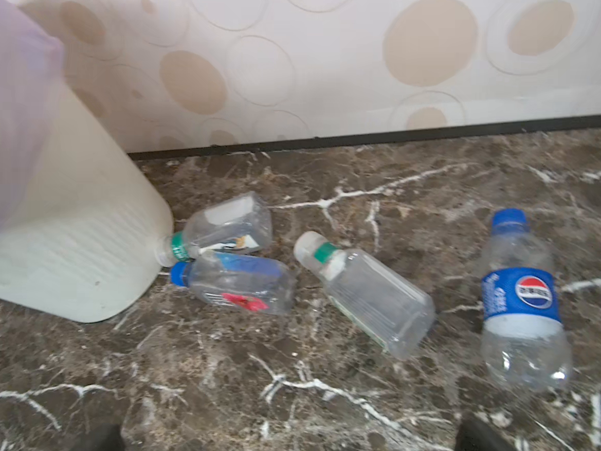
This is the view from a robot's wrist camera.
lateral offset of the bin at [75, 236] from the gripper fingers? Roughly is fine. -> Left by 23 cm
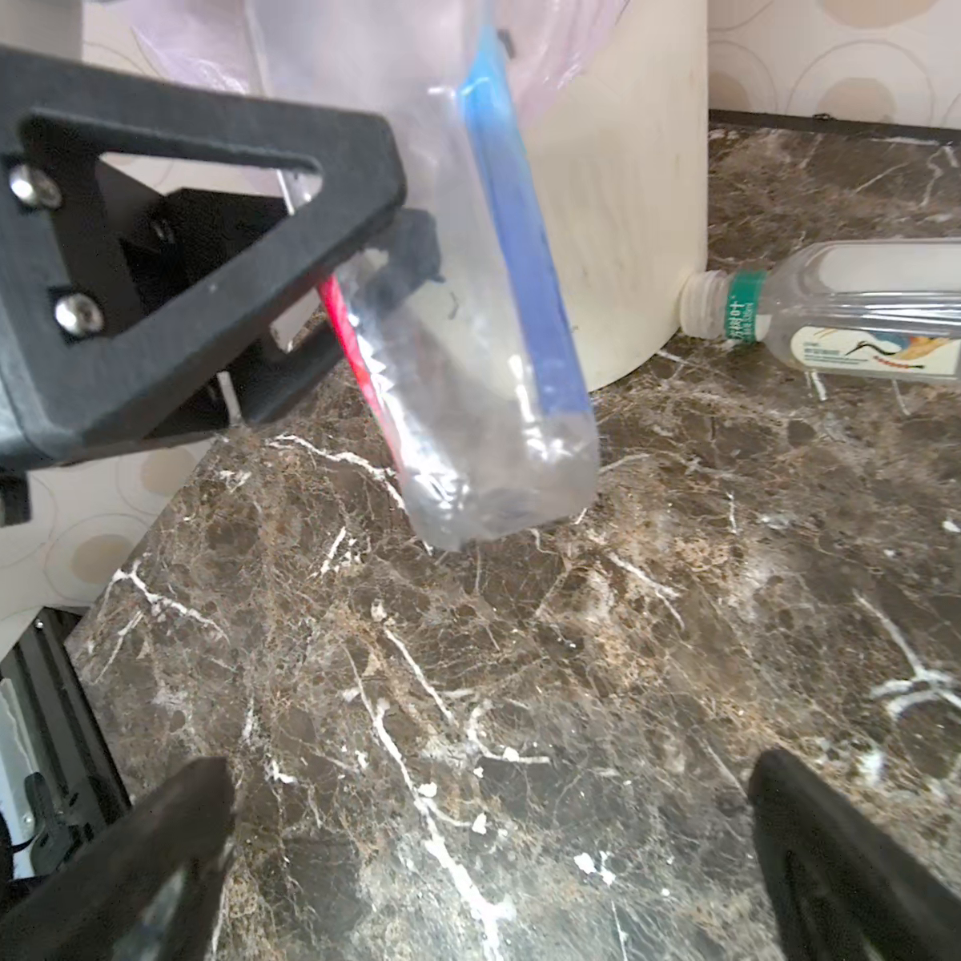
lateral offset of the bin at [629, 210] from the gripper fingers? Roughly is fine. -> Right by 8 cm
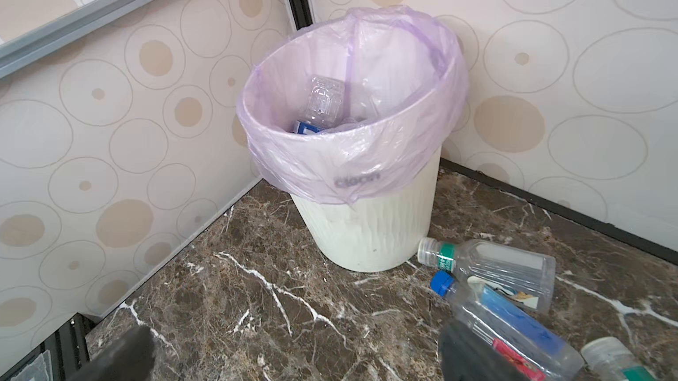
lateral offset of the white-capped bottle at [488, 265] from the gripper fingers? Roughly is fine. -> Right by 26 cm
